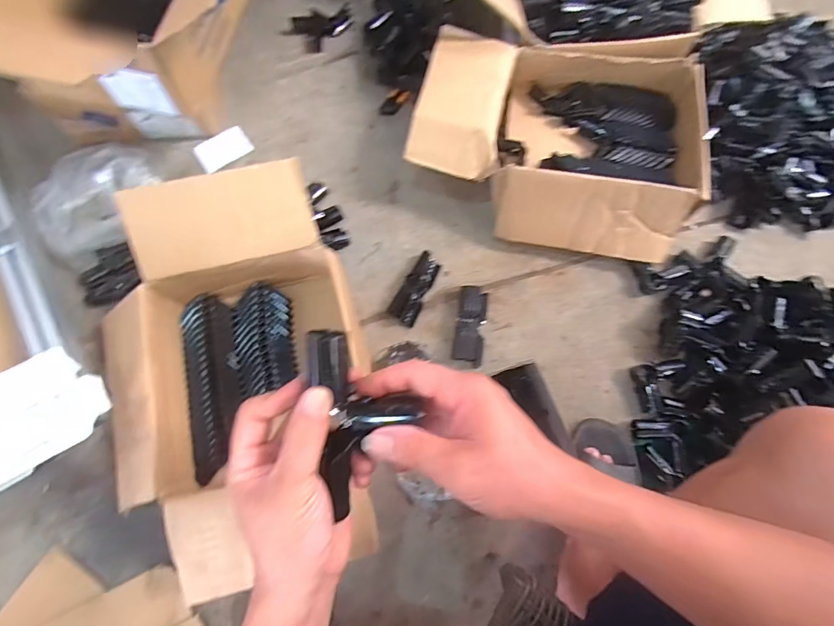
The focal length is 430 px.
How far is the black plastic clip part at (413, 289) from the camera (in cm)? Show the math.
Endpoints: (431, 253), (394, 318)
Real size ≈ 13.6 cm
Size in the image = √((431 − 394)² + (318 − 253)²) = 75 px
Distance from the camera = focal length × real size ÷ size in the image = 430 × 13.6 ÷ 75 = 78.0 cm
